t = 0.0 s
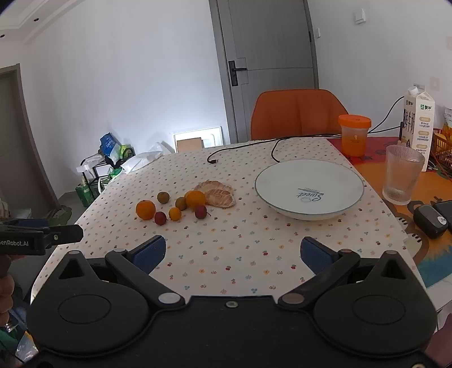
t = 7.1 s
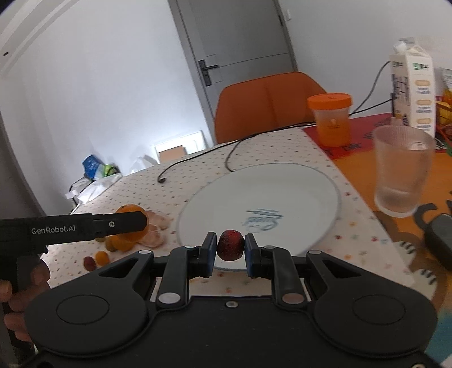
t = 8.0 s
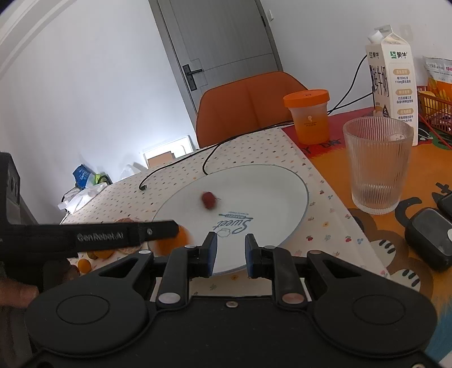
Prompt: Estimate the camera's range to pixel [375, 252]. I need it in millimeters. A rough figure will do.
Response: Around 170mm.

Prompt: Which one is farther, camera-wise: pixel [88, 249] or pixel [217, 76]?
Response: Pixel [217, 76] is the farther one.

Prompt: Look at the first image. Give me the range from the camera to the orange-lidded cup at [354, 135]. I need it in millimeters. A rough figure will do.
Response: It's 501mm away.

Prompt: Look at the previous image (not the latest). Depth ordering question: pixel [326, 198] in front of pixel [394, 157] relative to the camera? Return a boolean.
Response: false

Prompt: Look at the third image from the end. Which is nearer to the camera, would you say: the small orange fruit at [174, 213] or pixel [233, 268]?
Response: Pixel [233, 268], I think.

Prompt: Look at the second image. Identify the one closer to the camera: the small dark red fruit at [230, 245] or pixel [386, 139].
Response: The small dark red fruit at [230, 245], I think.

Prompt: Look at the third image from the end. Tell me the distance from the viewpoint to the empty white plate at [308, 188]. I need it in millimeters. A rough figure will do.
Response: I'd estimate 406mm.

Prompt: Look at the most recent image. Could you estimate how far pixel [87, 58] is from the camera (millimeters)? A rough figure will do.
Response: Looks like 1305mm.

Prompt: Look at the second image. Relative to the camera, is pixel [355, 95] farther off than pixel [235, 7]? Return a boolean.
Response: false

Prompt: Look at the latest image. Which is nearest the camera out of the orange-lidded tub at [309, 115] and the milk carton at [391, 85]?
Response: the milk carton

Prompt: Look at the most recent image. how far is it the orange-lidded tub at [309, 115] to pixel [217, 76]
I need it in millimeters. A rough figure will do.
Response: Approximately 1423mm.

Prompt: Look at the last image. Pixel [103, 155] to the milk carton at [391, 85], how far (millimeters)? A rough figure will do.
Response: 2159mm

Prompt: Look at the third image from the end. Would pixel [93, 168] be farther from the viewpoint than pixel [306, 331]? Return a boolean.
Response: true

